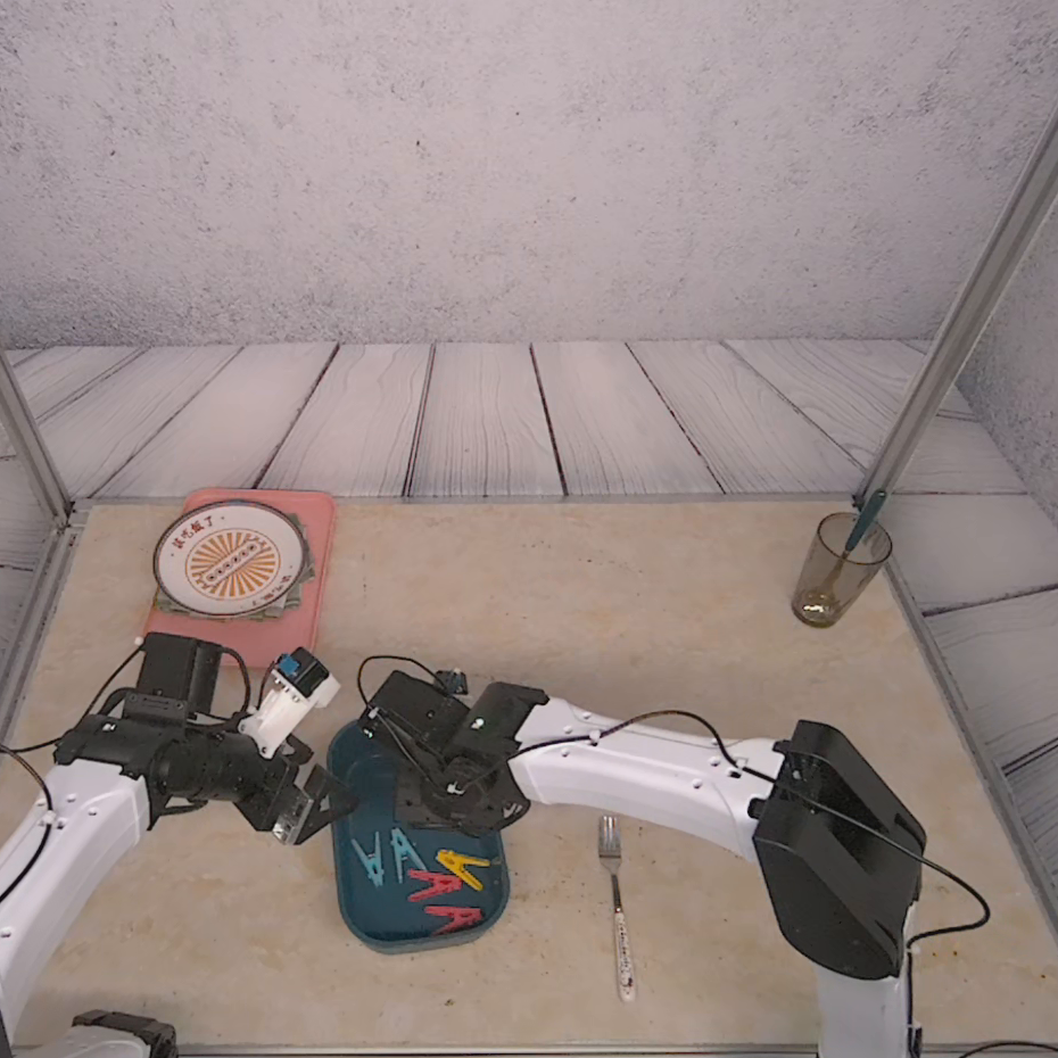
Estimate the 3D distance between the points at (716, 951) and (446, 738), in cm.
39.5
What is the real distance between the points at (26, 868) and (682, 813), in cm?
38.8
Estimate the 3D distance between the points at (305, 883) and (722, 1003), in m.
0.42
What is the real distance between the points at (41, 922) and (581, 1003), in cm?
53.6
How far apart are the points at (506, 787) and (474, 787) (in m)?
0.02
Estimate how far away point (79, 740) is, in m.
0.60
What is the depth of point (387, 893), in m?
0.88
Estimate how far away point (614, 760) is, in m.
0.56
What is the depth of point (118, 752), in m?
0.59
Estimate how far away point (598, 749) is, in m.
0.57
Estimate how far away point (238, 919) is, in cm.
86.0
